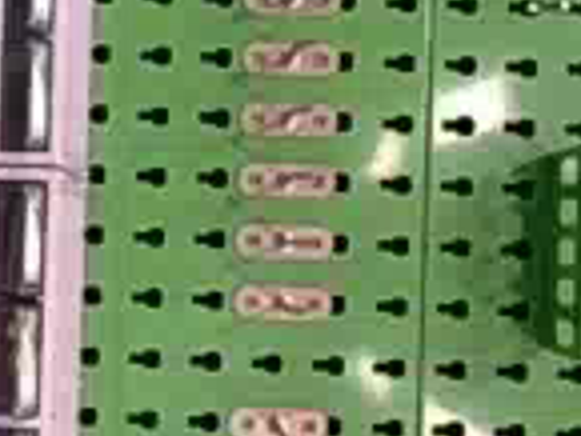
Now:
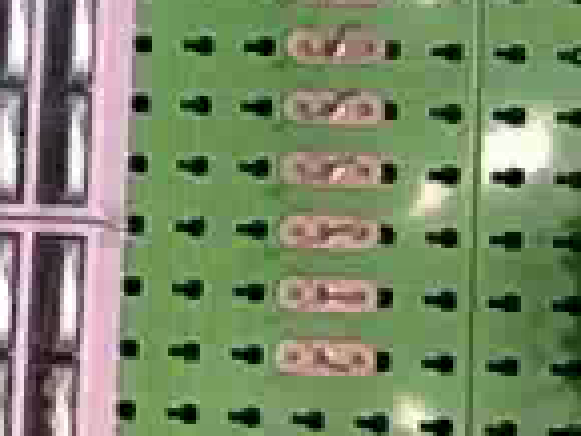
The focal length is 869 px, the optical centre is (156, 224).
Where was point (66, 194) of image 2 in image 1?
[28, 140]
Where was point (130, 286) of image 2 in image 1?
[92, 234]
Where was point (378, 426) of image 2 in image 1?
[335, 367]
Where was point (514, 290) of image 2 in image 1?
[465, 234]
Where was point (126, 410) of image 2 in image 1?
[89, 356]
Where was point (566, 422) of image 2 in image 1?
[513, 360]
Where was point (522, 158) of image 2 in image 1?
[473, 106]
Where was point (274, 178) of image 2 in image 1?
[233, 127]
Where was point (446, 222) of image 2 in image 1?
[400, 169]
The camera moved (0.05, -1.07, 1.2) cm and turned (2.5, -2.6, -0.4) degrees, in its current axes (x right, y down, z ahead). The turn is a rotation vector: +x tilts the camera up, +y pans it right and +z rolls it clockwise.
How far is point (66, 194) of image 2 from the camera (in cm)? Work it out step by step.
Match in image 1: (28, 140)
Lens distortion: small
With the camera's turn undone = (28, 140) rotated by (-2.5, 2.6, 0.4) degrees = (69, 178)
Parallax in y = 178 - 194 = -16 px
Pixels from centre = 178 - 224 = -46 px
Depth = (focal length * move down - pixels from centre * move ahead) / parallax = (869 * (-1.07) - (-46) * 1.2) / (-16) = (-929.83 - (-55.2)) / (-16) = -874.63 / (-16) = 54.7 cm
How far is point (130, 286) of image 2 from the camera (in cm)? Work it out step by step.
Match in image 1: (92, 234)
Lens distortion: small
With the camera's turn undone = (92, 234) rotated by (-2.5, 2.6, 0.4) degrees = (131, 272)
Parallax in y = 272 - 286 = -14 px
Pixels from centre = 272 - 224 = 48 px
Depth = (focal length * move down - pixels from centre * move ahead) / parallax = (869 * (-1.07) - 48 * 1.2) / (-14) = (-929.83 - 57.6) / (-14) = -987.43 / (-14) = 70.5 cm
